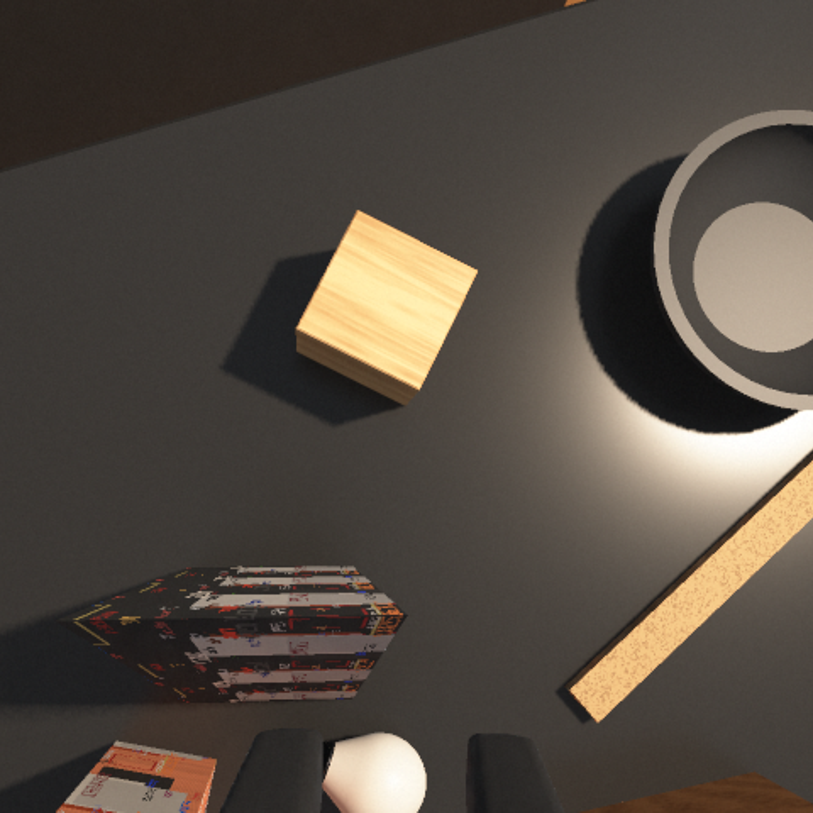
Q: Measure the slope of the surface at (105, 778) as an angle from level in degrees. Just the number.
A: 90
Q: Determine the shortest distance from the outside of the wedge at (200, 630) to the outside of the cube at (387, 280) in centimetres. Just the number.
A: 5
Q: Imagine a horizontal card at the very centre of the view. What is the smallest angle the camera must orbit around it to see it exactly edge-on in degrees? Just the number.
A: 81
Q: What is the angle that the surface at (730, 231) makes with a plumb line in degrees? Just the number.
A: 90
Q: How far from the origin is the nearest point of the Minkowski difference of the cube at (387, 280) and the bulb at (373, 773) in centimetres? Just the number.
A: 9
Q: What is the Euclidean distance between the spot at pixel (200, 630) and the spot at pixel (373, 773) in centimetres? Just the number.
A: 14
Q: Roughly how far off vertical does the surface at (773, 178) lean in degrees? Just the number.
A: 50
